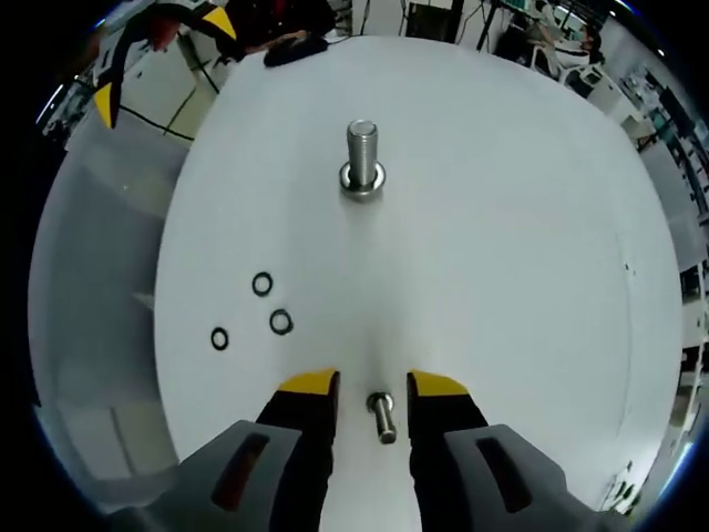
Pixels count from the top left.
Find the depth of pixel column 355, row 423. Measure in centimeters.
14.4 cm.
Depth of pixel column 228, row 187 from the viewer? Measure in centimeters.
19.0 cm.
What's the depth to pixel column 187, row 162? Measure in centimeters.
20.3 cm.
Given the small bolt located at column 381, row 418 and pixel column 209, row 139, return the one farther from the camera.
Pixel column 209, row 139.
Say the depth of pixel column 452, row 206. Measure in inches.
7.2 in.
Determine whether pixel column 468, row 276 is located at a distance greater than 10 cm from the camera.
Yes.
